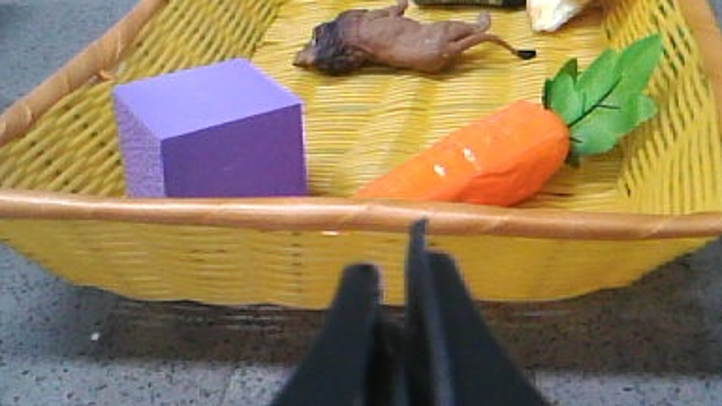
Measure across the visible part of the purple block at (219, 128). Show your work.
Physical span ≈ 7.3 cm
Endpoints: (118, 132), (301, 125)
Span in the image = √((301 - 118)² + (132 - 125)²) = 183 px
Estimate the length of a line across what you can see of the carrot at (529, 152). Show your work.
Physical span ≈ 3.6 cm
Endpoints: (503, 108), (546, 180)
Span in the image = √((546 - 503)² + (180 - 108)²) = 84 px
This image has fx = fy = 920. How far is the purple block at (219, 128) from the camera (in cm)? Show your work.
Depth = focal length × physical span / span in the image = 920 × 7.3 / 183 = 36.7 cm
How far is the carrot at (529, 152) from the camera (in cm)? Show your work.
Depth = focal length × physical span / span in the image = 920 × 3.6 / 84 = 39.4 cm
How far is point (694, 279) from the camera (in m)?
0.370
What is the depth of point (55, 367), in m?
0.354
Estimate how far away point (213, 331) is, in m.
0.365
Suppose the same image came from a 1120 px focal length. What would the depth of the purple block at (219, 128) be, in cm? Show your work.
Depth = focal length × physical span / span in the image = 1120 × 7.3 / 183 = 44.7 cm
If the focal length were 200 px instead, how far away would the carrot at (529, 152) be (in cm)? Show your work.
Depth = focal length × physical span / span in the image = 200 × 3.6 / 84 = 8.6 cm
